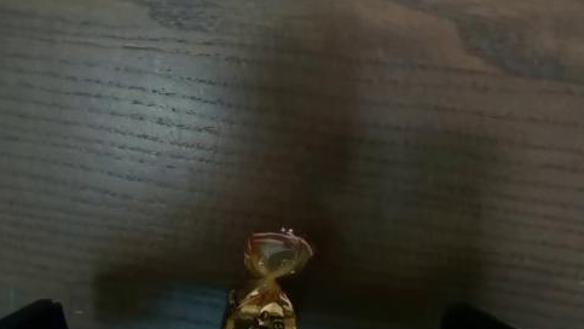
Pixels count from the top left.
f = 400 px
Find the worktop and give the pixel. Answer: (119, 104)
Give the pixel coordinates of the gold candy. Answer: (261, 321)
